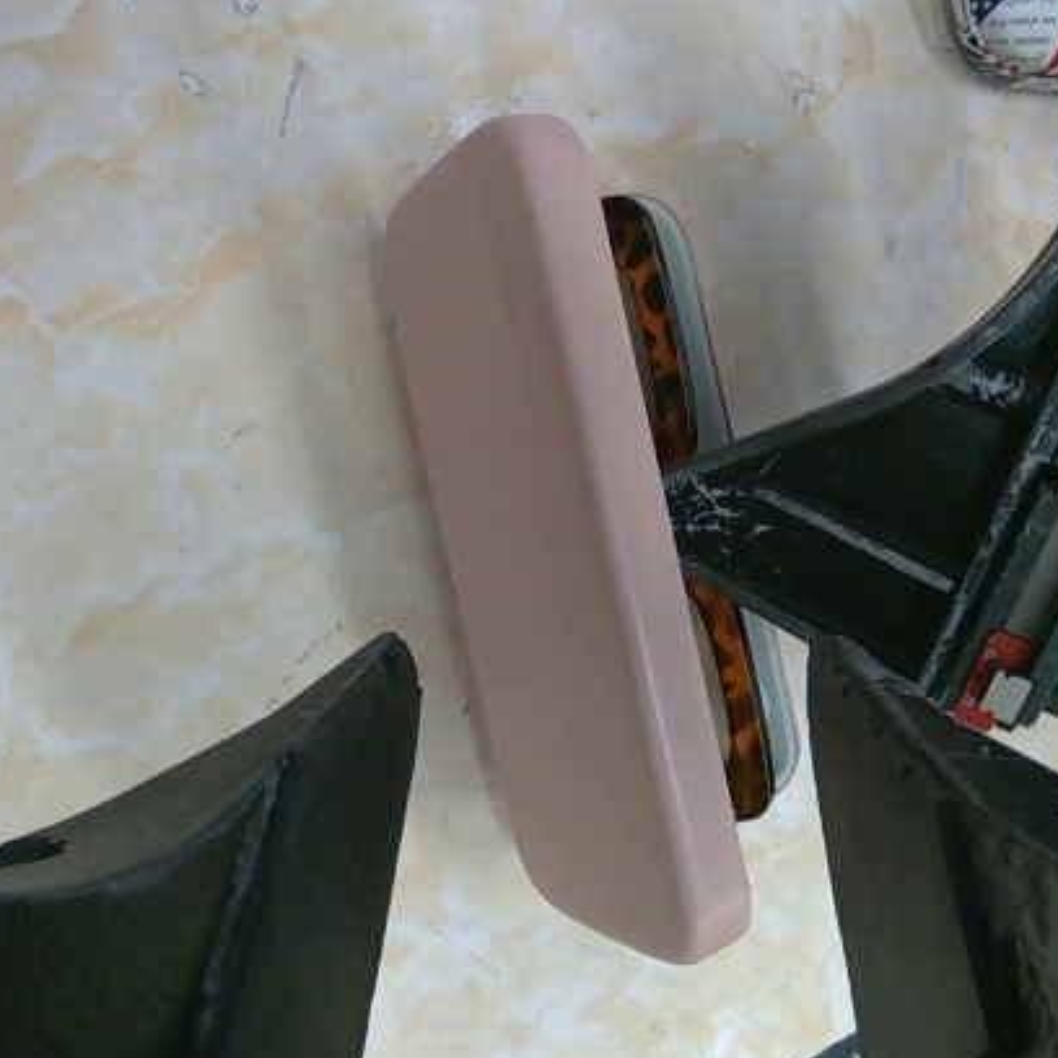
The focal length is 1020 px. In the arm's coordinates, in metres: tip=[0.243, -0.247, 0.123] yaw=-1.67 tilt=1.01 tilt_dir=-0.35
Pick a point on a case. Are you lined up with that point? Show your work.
Case: pixel (556, 506)
Where the gripper would land if lowered vertically: (490, 653)
Gap right in the picture ≈ 0.003 m
Gap up in the picture ≈ 0.027 m
Picture right, in the arm's axes = (cos(yaw), sin(yaw)) = (cos(-1.67), sin(-1.67)) = (-0.099, -0.995)
Picture up, in the arm's axes = (-sin(yaw), cos(yaw)) = (0.995, -0.099)
Move = gap right · picture right + gap up · picture up = 0.003 · (-0.099, -0.995) + 0.027 · (0.995, -0.099) = (0.027, -0.006) m
Target = tip + move = (0.243, -0.247) + (0.027, -0.006) = (0.270, -0.253) m
Distance to move = √(0.027² + (-0.006)²) = 0.028 m
Lined up (within 0.02 m)? 0.028 ≥ 0.02, so no
